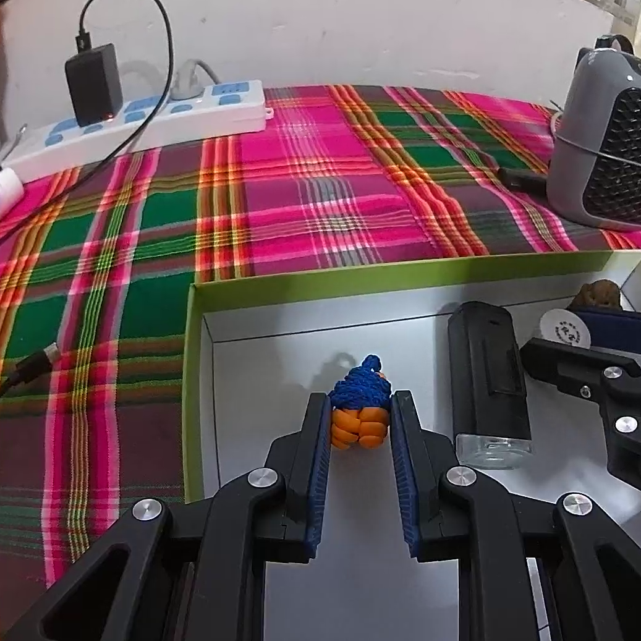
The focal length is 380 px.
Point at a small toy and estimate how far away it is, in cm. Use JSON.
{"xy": [360, 398], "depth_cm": 11.9}
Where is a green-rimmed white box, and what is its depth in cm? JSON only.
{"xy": [357, 618], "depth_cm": 9.0}
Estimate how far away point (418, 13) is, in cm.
37.7
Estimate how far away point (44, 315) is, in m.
0.15
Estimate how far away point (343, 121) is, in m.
0.31
